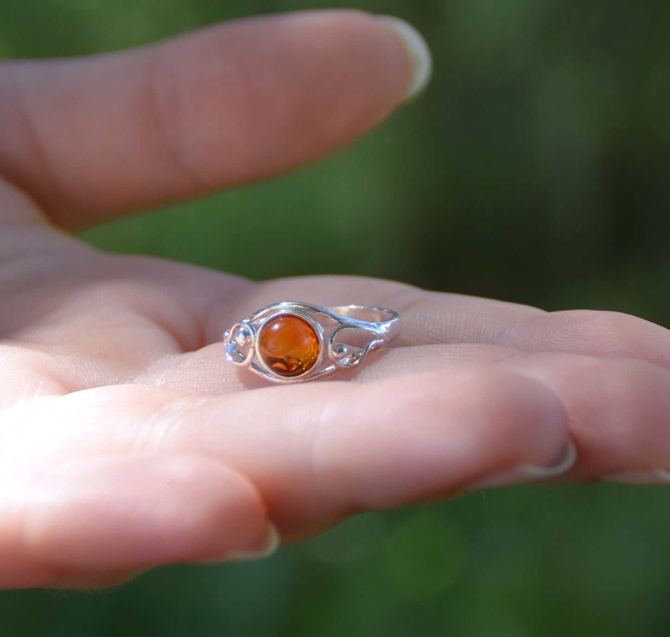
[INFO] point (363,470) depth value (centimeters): 7.8
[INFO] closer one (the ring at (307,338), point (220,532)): point (220,532)
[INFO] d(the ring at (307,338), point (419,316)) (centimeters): 1.3
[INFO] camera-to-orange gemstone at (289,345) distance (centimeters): 10.9
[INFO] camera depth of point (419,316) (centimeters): 11.0
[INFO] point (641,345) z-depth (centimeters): 9.3
